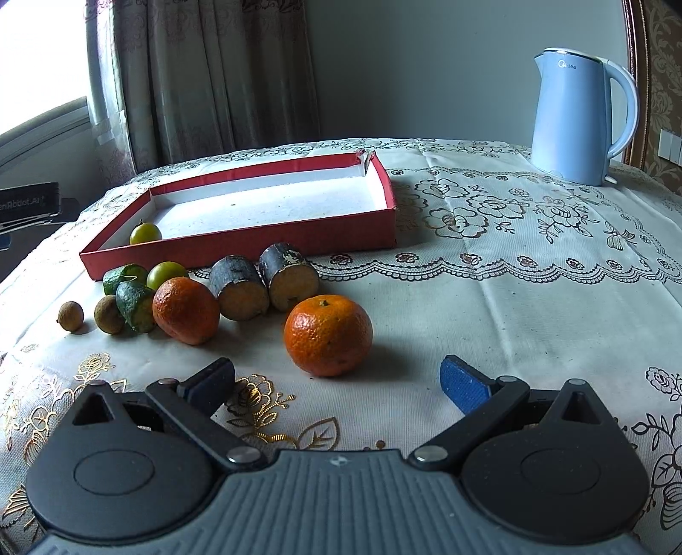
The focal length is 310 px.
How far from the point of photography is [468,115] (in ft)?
3.165

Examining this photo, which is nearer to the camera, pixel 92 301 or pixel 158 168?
pixel 92 301

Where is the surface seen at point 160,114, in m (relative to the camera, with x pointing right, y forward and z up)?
(-0.485, 0.684, 0.464)

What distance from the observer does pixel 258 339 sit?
0.186 metres

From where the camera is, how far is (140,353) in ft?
0.584

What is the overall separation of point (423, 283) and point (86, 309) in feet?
0.962

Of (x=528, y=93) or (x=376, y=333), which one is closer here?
(x=376, y=333)

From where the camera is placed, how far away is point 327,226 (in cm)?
24.3

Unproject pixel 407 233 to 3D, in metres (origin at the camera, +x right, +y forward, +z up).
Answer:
(0.063, 0.281, 0.046)

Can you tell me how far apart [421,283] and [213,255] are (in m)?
0.168

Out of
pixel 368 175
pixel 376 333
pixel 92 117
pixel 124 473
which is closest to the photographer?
pixel 124 473

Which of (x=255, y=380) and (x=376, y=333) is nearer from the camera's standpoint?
(x=255, y=380)

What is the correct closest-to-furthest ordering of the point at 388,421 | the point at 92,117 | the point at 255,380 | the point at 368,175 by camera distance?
the point at 388,421 → the point at 255,380 → the point at 368,175 → the point at 92,117

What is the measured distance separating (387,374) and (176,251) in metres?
0.201

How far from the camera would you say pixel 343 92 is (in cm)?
115.2

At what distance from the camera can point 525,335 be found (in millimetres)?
168

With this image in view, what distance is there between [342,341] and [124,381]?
0.441 ft

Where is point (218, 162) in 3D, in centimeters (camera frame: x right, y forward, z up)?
(-24.6, 59.1, 25.0)

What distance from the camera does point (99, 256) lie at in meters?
0.245

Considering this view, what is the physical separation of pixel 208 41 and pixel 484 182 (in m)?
0.913

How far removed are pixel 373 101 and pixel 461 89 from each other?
0.359 metres

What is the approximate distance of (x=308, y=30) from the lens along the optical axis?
1042 millimetres

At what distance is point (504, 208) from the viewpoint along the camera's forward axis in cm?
31.1
